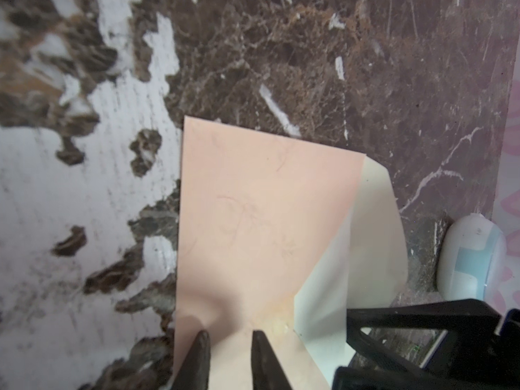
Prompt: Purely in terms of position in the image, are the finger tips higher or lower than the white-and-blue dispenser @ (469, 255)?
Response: Lower

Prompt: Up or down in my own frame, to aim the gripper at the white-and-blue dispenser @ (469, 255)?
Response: Down

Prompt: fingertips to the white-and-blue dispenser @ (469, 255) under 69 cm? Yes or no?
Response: Yes

